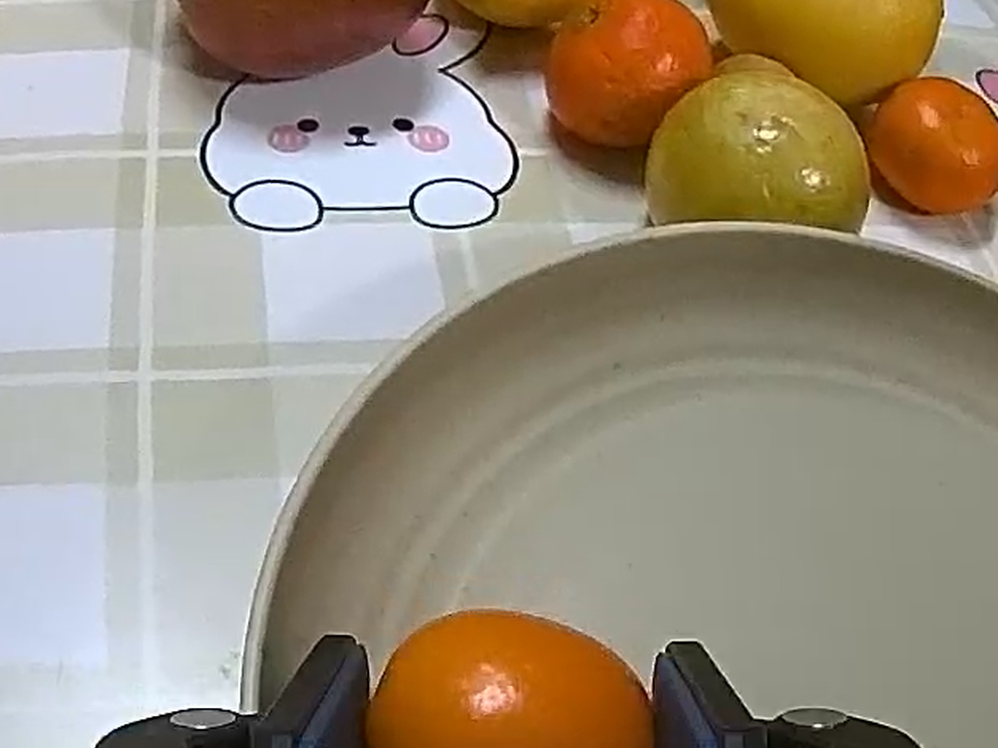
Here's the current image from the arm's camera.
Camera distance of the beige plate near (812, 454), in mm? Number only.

222

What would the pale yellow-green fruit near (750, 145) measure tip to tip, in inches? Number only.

1.8

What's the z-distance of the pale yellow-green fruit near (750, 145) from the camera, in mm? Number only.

232

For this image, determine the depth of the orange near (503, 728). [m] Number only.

0.135

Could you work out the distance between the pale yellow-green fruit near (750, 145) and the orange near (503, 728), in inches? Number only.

5.5

